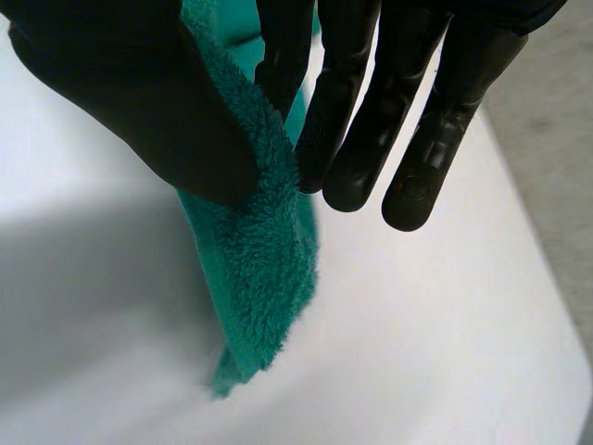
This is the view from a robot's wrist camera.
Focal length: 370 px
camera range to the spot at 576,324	0.615 meters.
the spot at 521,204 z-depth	0.640 meters.
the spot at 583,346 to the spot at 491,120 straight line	0.418 meters.
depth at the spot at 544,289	0.620 meters.
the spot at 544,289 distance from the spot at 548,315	0.043 meters.
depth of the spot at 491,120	0.642 meters.
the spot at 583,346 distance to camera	0.616 meters.
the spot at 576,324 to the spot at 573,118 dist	0.345 meters.
